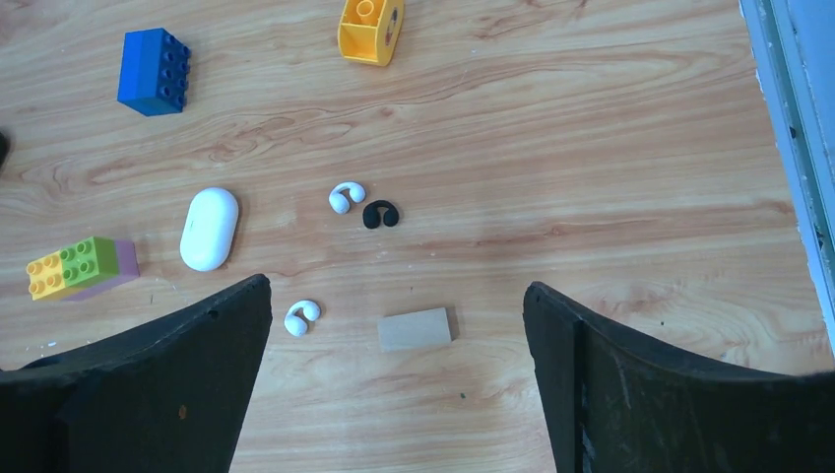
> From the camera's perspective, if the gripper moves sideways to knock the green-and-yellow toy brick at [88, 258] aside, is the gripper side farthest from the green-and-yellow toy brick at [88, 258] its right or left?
right
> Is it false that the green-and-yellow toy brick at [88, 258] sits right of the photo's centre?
yes
